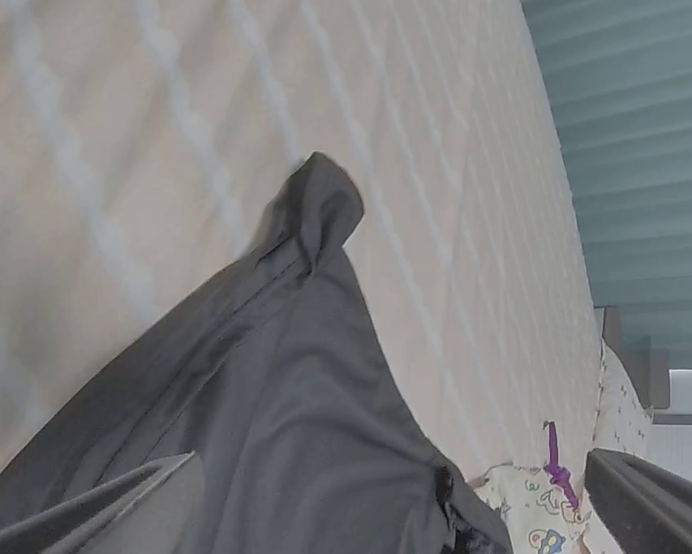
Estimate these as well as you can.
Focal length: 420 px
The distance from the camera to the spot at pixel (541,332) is 76.4 centimetres.
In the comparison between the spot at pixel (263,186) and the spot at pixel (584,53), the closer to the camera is the spot at pixel (263,186).
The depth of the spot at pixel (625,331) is 168.5 centimetres.
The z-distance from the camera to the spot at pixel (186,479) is 9.0 centimetres.
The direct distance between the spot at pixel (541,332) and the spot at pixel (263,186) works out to 67.6 centimetres.
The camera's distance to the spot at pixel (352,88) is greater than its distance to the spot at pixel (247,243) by 8.9 centimetres.
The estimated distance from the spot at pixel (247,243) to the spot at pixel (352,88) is 18.5 centimetres.
